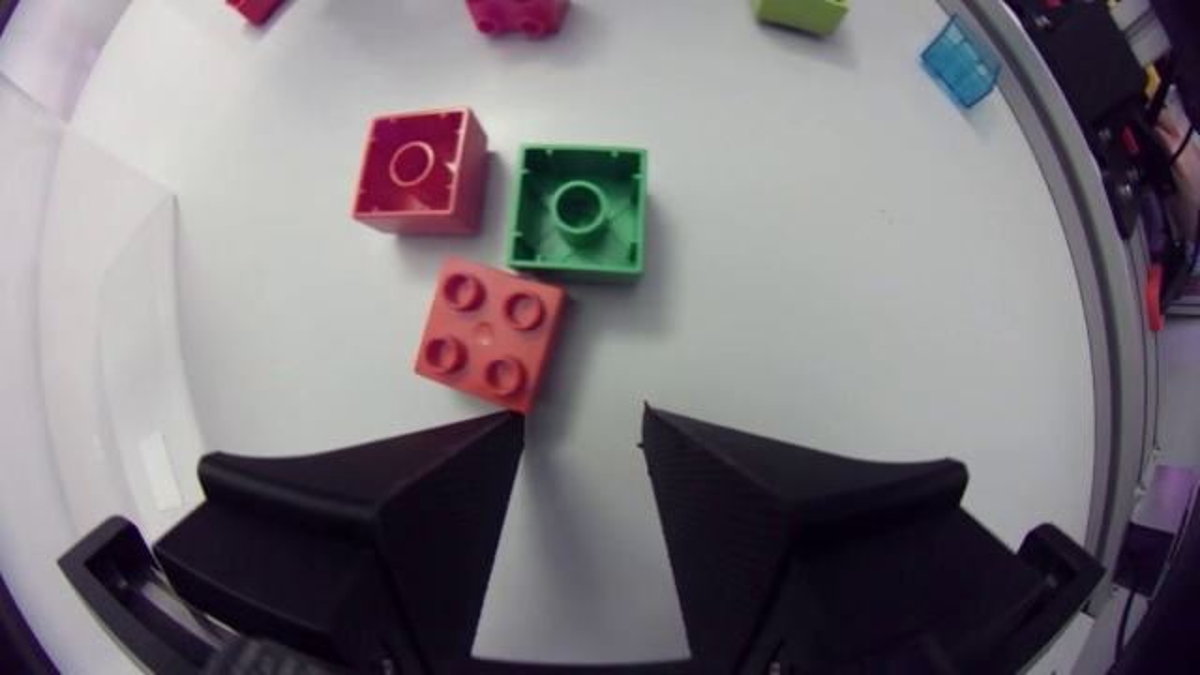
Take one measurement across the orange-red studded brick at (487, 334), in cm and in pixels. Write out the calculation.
Actual span: about 3.3 cm
Edges: (428, 317), (552, 354)
Span in the image = sqrt((552 - 428)^2 + (354 - 317)^2) = 129 px
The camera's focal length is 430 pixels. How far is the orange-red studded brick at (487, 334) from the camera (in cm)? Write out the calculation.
Depth = focal length * actual span / span in the image = 430 * 3.3 / 129 = 11.0 cm
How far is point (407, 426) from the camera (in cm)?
11.9
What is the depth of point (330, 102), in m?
0.133
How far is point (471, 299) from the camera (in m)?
0.100
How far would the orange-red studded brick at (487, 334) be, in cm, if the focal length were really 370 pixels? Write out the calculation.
Depth = focal length * actual span / span in the image = 370 * 3.3 / 129 = 9.5 cm
